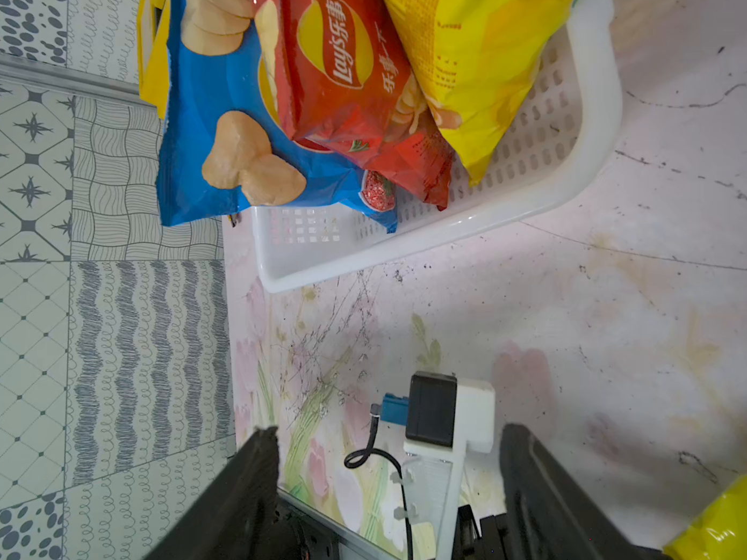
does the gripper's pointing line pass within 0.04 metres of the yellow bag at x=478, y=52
No.

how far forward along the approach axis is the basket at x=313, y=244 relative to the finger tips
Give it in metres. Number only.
0.300

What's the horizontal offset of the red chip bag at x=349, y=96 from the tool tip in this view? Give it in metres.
left: 0.018

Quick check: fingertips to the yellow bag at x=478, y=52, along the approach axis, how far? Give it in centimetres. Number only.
11.8

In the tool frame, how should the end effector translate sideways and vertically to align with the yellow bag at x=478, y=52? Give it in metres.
right: 0.040, up: 0.086

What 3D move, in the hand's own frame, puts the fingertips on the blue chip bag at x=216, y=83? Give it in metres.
left: 0.107, up: 0.069, forward: 0.179

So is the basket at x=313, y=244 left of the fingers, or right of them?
left

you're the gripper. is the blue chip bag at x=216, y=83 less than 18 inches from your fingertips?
Yes.

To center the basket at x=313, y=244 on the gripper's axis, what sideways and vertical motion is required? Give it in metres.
left: 0.085, down: 0.097

